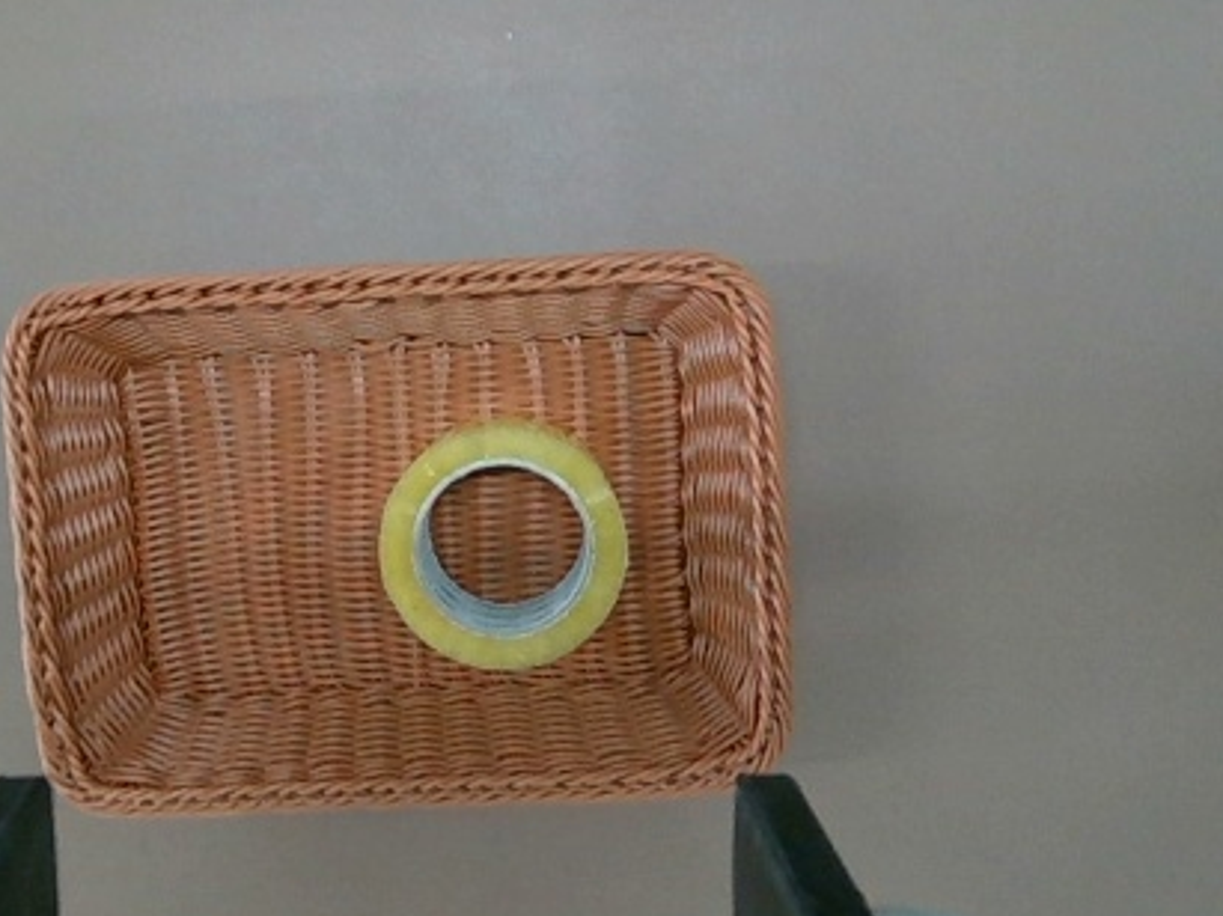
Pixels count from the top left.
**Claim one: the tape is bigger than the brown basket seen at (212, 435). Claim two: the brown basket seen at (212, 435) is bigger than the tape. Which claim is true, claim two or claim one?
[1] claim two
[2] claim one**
1

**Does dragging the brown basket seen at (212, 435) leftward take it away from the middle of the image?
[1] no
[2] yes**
2

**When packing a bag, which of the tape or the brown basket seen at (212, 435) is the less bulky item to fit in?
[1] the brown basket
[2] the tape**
2

